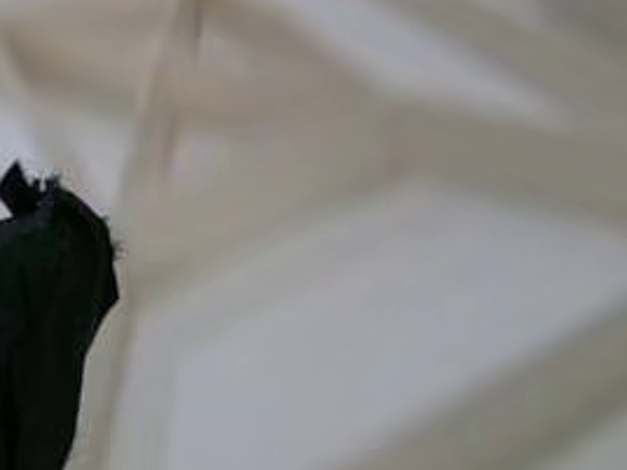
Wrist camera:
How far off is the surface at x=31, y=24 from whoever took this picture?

I'd estimate 39.5 cm.

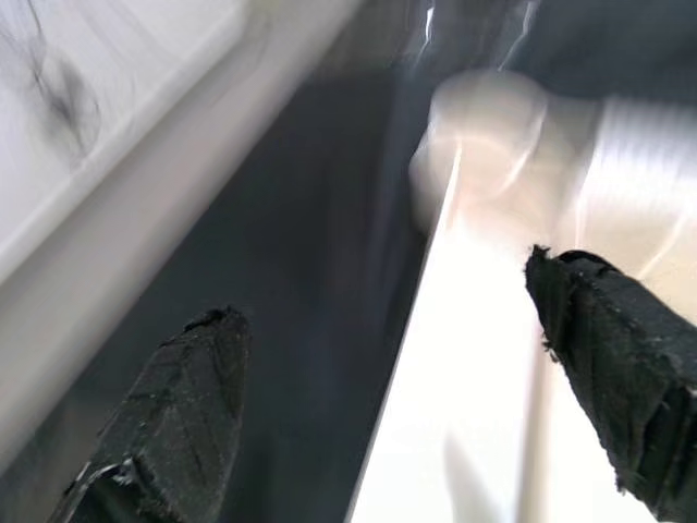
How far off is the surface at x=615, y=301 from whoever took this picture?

I'd estimate 7.5 cm.

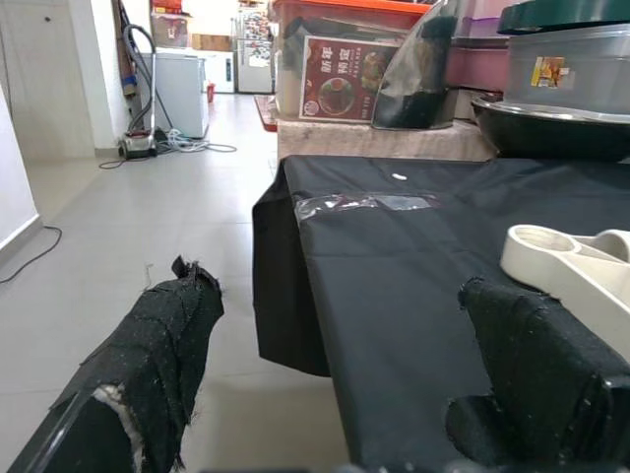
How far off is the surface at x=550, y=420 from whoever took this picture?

I'd estimate 7.0 cm.

